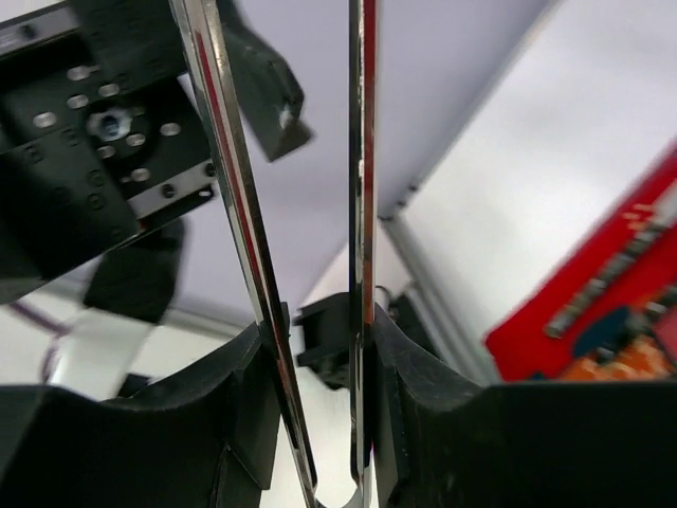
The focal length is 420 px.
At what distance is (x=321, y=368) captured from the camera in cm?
37.2

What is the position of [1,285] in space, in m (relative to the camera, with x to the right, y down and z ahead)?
(-0.118, 0.010, 0.144)

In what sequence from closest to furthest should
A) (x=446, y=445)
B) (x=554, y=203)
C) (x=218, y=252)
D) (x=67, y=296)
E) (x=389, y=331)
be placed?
(x=446, y=445)
(x=389, y=331)
(x=554, y=203)
(x=67, y=296)
(x=218, y=252)

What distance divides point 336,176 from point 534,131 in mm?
279

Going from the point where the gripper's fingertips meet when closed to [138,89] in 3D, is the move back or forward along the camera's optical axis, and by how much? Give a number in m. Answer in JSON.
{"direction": "forward", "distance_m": 0.023}

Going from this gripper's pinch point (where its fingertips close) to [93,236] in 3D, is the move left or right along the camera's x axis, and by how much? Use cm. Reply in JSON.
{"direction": "left", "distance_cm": 9.6}

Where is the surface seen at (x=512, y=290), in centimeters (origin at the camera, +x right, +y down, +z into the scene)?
(16.4, 3.2, 39.7)

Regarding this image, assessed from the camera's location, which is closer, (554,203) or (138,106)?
(138,106)

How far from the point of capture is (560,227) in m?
0.378

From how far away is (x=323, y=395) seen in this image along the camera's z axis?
0.620 meters

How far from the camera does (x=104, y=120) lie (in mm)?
174

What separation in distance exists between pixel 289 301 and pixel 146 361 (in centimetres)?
25.4

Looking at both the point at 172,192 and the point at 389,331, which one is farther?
the point at 172,192

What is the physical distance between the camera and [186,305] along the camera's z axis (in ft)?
2.317

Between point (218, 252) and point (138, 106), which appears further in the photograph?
point (218, 252)

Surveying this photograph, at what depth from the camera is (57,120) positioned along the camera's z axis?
0.168 meters

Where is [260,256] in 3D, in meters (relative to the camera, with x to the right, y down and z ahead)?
(-0.017, 0.000, 0.090)

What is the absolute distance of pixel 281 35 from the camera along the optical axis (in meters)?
0.500

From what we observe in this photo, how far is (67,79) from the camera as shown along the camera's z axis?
6.72 inches

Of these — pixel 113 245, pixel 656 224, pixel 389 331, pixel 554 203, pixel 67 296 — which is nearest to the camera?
pixel 389 331

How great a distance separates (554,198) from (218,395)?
400mm

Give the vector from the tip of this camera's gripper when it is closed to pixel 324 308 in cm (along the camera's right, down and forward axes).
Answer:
(-1.1, 3.1, 26.0)

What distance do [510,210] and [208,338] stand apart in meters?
0.529

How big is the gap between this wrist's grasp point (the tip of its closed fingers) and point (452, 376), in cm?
7.3

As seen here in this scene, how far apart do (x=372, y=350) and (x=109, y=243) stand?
12.9cm

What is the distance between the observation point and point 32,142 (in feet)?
0.529

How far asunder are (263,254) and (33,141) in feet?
0.440
